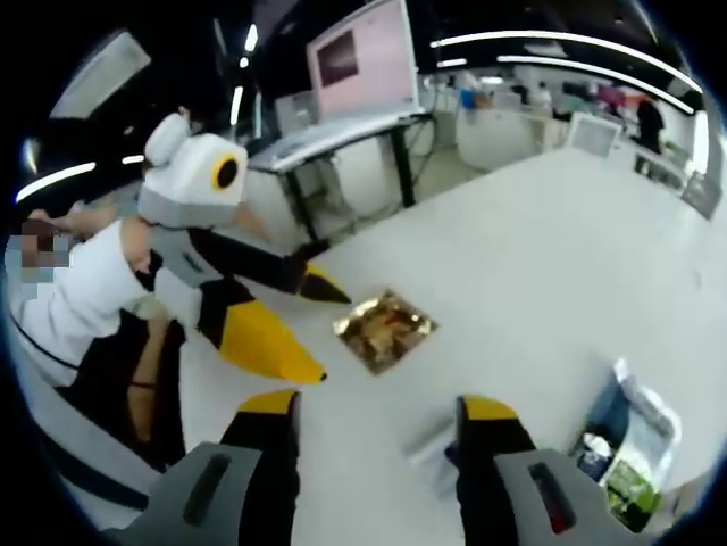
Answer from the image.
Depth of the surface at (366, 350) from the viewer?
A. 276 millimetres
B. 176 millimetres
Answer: B.
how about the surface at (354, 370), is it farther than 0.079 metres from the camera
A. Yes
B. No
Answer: A.
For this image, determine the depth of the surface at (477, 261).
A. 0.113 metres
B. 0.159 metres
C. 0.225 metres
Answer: C.
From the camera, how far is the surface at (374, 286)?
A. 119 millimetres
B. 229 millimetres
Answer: B.
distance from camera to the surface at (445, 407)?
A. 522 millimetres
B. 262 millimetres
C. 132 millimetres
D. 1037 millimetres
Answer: C.
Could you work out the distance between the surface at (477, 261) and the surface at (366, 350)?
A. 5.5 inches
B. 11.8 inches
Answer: A.
